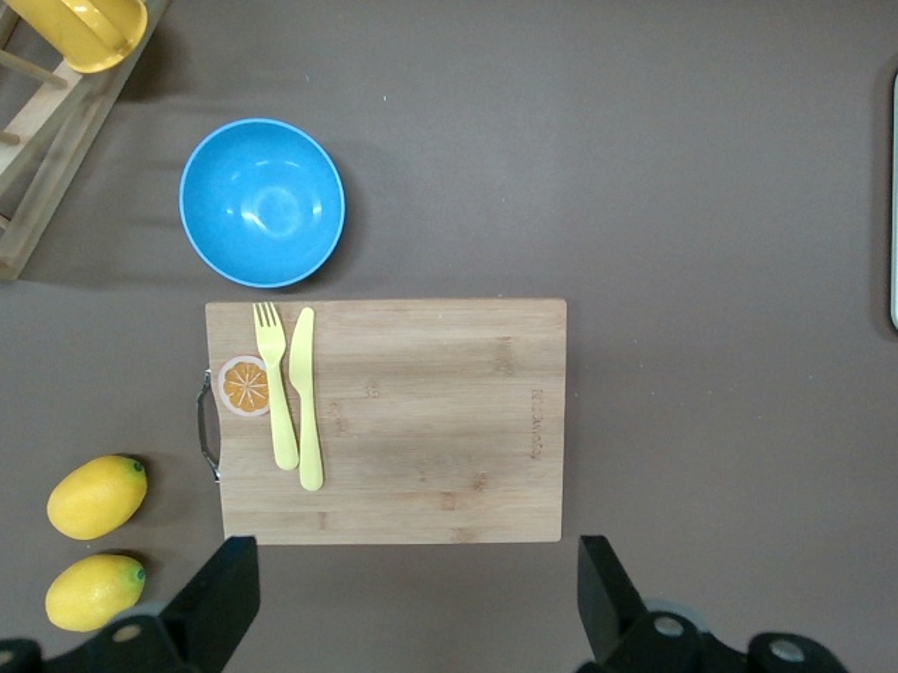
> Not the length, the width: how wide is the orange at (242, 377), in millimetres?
44 mm
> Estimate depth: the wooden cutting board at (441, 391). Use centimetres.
50 cm
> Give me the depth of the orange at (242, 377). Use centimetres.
50 cm
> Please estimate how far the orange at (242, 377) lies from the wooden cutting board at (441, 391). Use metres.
0.18 m
